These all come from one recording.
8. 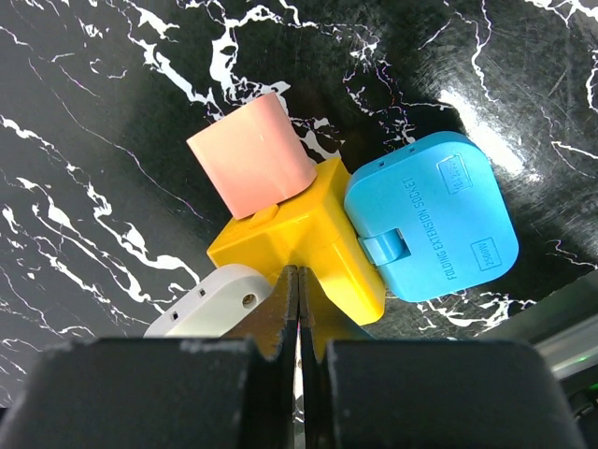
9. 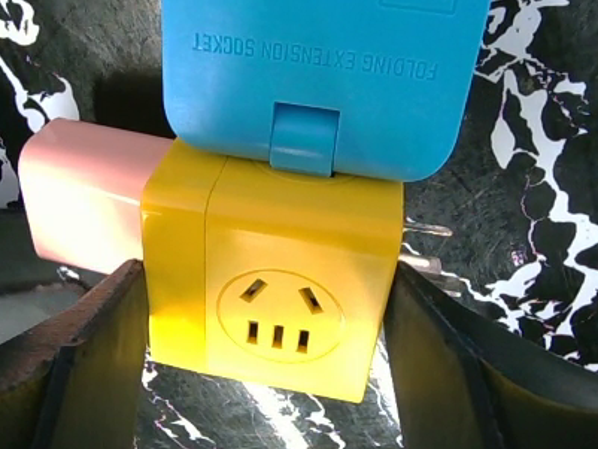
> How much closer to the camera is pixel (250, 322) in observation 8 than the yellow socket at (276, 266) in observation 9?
4.2cm
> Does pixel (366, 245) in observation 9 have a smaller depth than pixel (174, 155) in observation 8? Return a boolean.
true
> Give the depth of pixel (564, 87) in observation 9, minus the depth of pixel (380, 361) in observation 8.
12.6cm
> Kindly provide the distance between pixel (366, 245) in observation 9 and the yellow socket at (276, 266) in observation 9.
2.1cm
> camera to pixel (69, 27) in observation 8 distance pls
19.2cm
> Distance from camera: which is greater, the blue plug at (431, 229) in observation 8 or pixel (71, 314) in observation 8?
pixel (71, 314) in observation 8
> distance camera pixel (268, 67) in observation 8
17.6cm
